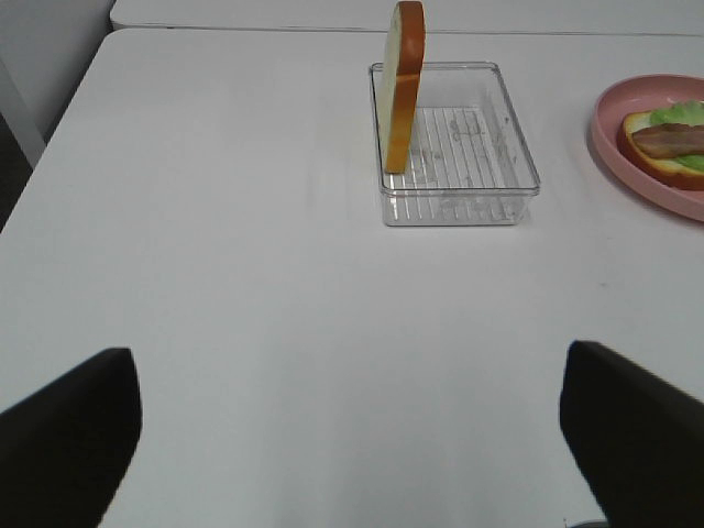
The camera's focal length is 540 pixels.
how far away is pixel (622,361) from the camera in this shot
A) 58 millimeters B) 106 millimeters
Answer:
B
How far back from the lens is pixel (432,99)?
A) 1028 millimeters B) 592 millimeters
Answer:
B
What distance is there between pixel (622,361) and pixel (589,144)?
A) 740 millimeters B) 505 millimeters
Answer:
B
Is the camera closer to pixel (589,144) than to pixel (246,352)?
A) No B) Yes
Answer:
A
